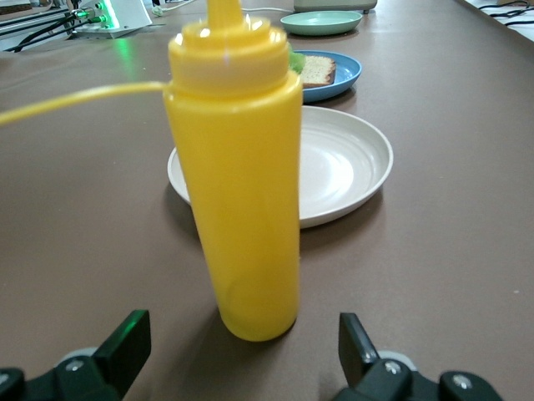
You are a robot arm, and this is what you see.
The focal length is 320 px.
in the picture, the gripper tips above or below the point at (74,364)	above
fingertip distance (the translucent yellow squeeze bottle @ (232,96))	4.5 in
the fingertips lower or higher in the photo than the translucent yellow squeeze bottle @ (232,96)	lower
